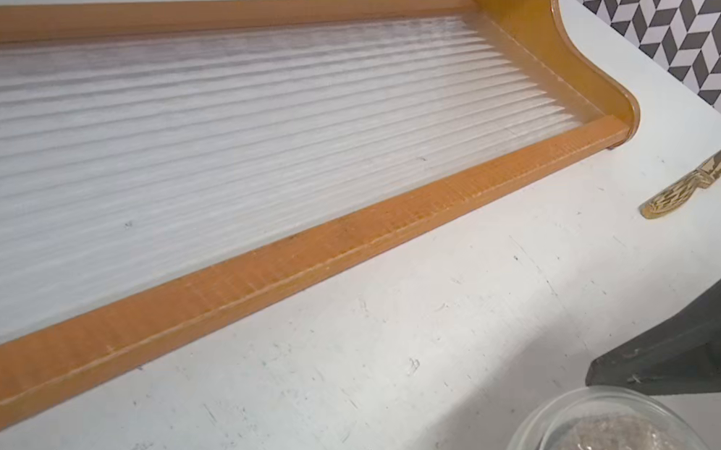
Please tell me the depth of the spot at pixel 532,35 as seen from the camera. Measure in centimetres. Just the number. 40.8
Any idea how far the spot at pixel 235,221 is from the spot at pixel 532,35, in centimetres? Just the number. 29.4
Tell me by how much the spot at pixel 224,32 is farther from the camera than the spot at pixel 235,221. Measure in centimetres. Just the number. 9.9
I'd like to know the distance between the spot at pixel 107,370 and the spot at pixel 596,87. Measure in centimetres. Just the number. 35.7
